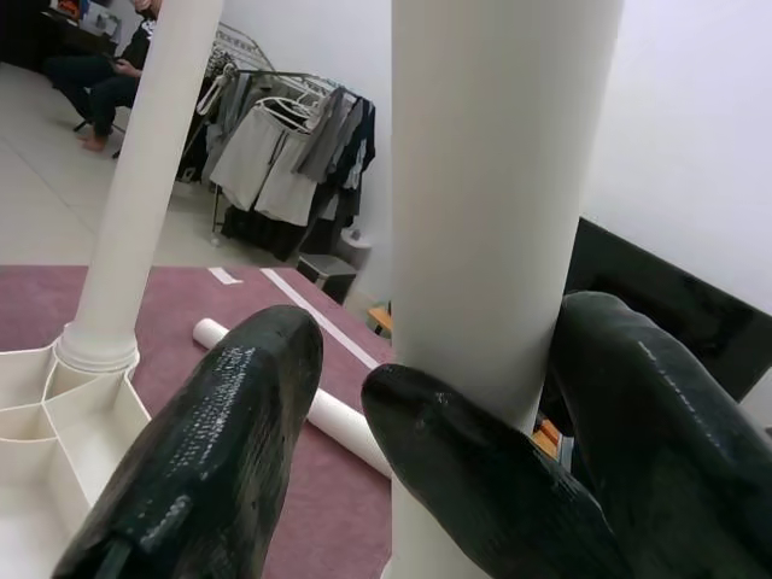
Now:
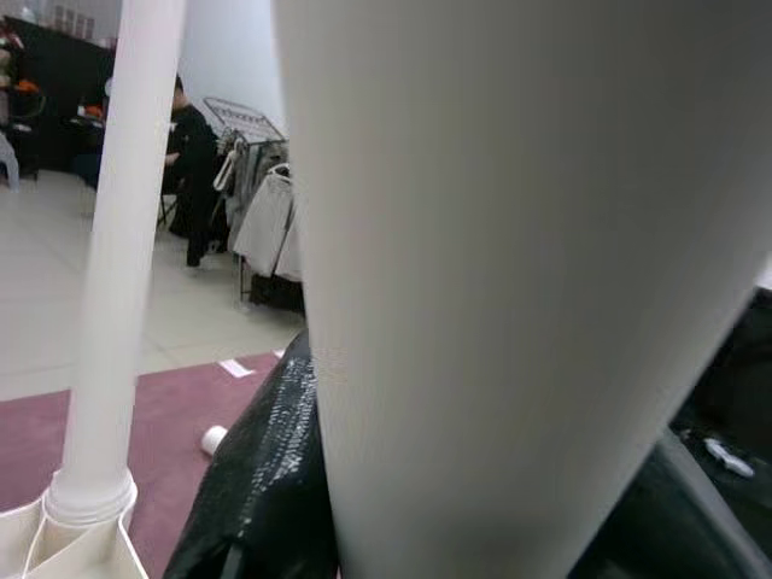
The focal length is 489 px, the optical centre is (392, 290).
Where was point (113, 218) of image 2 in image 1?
[158, 84]
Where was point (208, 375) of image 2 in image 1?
[198, 277]
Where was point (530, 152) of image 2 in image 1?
out of view
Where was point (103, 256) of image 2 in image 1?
[140, 120]
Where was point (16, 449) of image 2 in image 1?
[18, 307]
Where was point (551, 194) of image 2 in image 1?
out of view
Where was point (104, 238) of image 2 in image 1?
[145, 102]
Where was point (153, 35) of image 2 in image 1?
out of view
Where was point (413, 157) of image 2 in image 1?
out of view
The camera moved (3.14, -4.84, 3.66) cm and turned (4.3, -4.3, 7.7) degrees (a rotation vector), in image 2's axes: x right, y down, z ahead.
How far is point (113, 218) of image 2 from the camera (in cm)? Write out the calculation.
In image 1: (158, 84)
Lens distortion: small
Corrected for the turn = (158, 84) rotated by (-4.3, 4.3, -7.7) degrees = (185, 160)
Disparity in x = 185 - 113 = 72 px
Pixels from centre = 185 - 392 = -207 px
Depth = (focal length * move right - pixels from centre * move ahead) / disparity = (489 * 3.14 - (-207) * 3.66) / 72 = (1535.46 - (-757.62)) / 72 = 2293.08 / 72 = 31.8 cm
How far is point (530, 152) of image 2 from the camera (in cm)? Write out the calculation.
In image 1: out of view, so can't triangulate
Depth by eye: about 3.8 cm
